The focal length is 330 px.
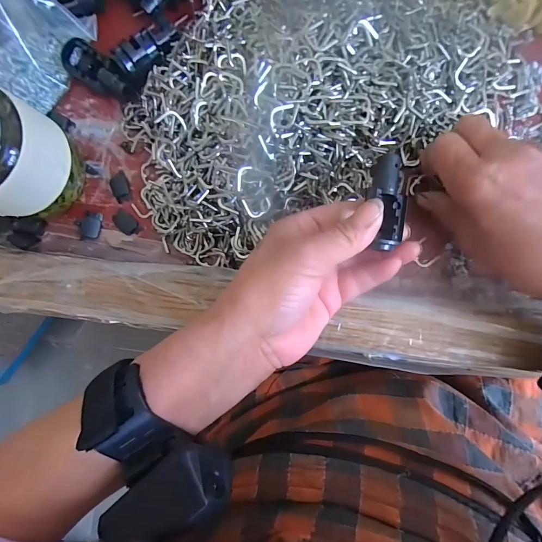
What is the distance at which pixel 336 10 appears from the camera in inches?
8.28

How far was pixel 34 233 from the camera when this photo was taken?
0.876ft

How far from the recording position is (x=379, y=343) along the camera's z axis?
8.69 inches

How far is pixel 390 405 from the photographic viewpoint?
281 millimetres

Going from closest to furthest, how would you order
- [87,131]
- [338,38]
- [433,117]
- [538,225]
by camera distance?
[538,225]
[338,38]
[433,117]
[87,131]

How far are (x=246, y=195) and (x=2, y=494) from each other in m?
0.210

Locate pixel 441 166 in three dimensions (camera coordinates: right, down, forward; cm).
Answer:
(10.0, -6.1, 19.5)

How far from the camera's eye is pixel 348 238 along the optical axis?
171mm

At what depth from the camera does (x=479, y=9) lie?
0.757 ft

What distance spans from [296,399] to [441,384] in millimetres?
135

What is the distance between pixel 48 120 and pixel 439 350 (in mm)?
304

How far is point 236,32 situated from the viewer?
22.3 centimetres

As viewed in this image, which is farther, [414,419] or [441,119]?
[414,419]

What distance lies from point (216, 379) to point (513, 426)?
0.292m

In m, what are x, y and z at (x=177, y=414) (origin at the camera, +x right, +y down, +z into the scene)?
(-0.048, 0.074, 0.171)

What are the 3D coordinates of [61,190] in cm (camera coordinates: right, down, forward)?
(-15.0, -5.8, 23.9)

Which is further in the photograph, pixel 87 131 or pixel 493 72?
pixel 87 131

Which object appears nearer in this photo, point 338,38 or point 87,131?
point 338,38

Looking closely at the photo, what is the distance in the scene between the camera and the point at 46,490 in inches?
6.79

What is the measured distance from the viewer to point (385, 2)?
8.49 inches

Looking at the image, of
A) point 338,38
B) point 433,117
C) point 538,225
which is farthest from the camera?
point 433,117

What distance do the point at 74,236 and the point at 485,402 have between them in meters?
0.389

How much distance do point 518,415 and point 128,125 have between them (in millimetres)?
423
